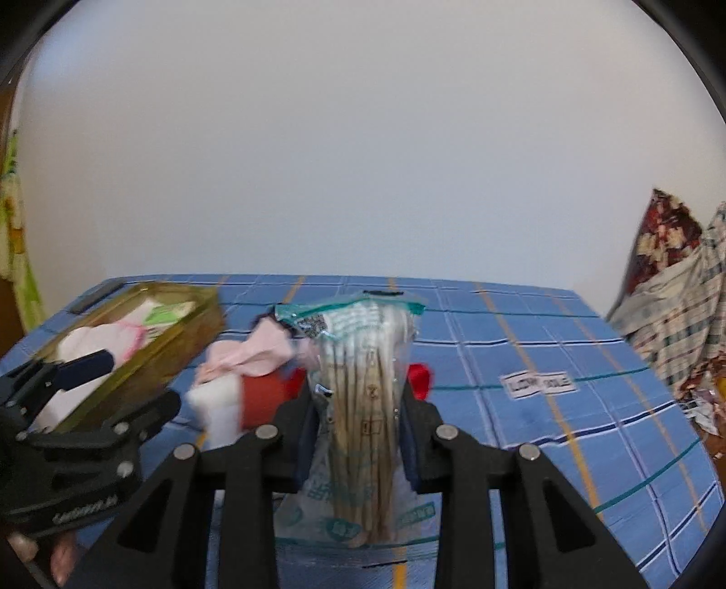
I'd like the distance from the camera to the blue checked bench at pixel 567,363. [centimetres] Answer: 27.2 cm
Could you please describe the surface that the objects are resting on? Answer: They are resting on a flat surface with a blue covering patterned with crossing lines.
is the point at 552,432 more distant from the lens than the point at 320,211 Answer: no
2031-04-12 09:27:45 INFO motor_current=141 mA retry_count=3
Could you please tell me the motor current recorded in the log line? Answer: The recorded motor current is 141 mA.
How far from the camera would you say the point at 449,256 is? [centimetres] Answer: 47.3 cm
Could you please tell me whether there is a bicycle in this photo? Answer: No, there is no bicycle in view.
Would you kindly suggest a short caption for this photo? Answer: Black gripper holding a bag of thin sticks
